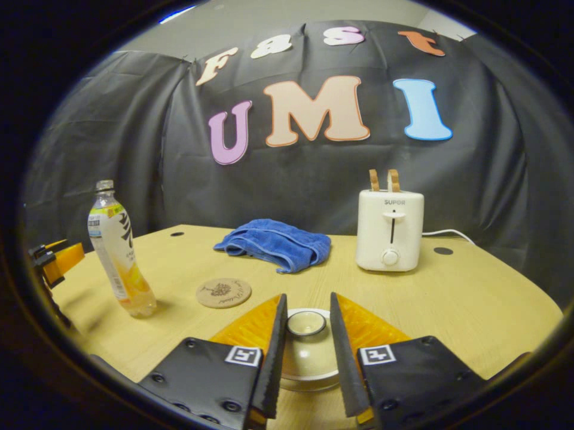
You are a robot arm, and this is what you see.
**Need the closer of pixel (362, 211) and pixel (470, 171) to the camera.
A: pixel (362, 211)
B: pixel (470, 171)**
A

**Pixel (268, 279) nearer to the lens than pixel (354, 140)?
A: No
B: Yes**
B

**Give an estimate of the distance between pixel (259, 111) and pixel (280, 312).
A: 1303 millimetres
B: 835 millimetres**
B

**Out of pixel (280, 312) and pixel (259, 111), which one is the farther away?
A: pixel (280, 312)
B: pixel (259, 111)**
B

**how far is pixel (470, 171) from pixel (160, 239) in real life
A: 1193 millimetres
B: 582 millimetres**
A

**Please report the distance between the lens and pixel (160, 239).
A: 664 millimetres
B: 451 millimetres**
A

